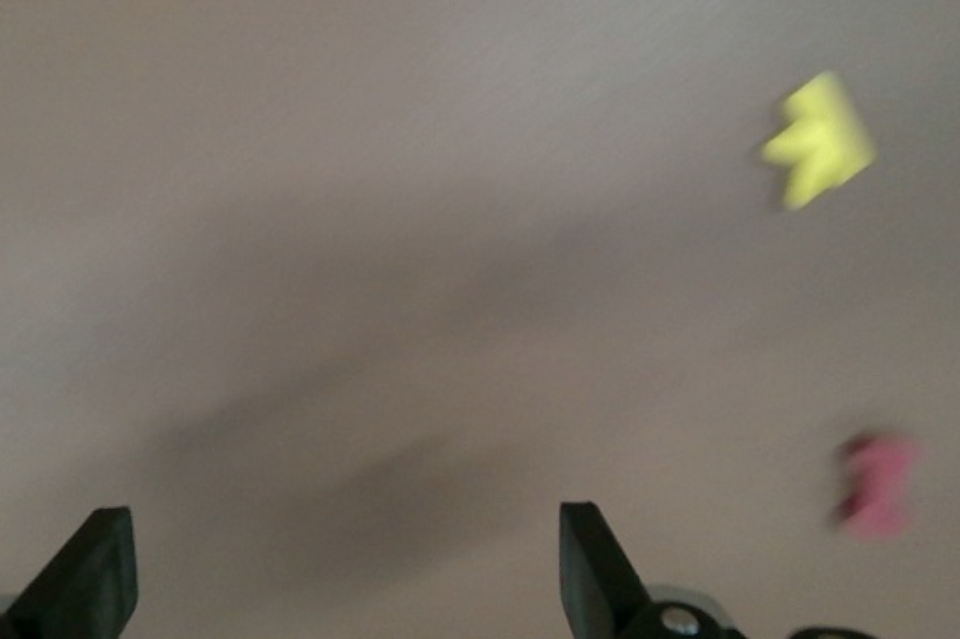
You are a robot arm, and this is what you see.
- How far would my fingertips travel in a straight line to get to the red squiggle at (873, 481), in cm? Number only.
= 19.5
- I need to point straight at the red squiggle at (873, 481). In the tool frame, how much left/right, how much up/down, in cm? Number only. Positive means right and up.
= [17.6, -2.9]
